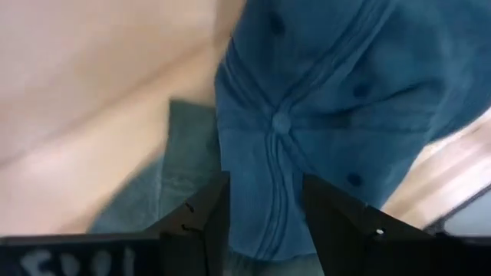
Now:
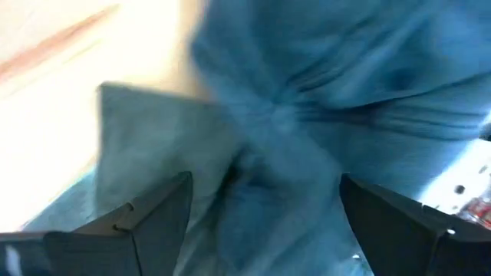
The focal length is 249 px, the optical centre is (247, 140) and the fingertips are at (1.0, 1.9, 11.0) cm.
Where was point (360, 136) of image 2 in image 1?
[339, 139]
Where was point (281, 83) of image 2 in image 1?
[278, 98]
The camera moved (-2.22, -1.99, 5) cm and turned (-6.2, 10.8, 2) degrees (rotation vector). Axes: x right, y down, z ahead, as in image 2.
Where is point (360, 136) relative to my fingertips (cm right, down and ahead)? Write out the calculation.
Same point in image 1: (339, 139)
Lens distortion: small
Without the rotation = (339, 139) rotated by (6.2, -10.8, -2) degrees = (288, 110)
Disparity in x = 288 - 360 = -72 px
Pixels from centre = 288 - 247 = 41 px
Depth = (focal length * move right - pixels from centre * move ahead) / disparity = (249 * (-2.22) - 41 * 5) / (-72) = (-552.78 - 205) / (-72) = -757.78 / (-72) = 10.5 cm
Right of the camera = (x - centre x) * depth / focal length = (360 - 247) * 10.5 / 249 = 4.8 cm
Down from the camera = (y - centre y) * depth / focal length = (136 - 140) * 10.5 / 249 = -0.2 cm
Offset = (right, down, depth) - fingertips = (4.8, -0.2, 10.5) - (1.0, 1.9, 11.0) = (3.8, -2.1, -0.5) cm
Between the fingers? no
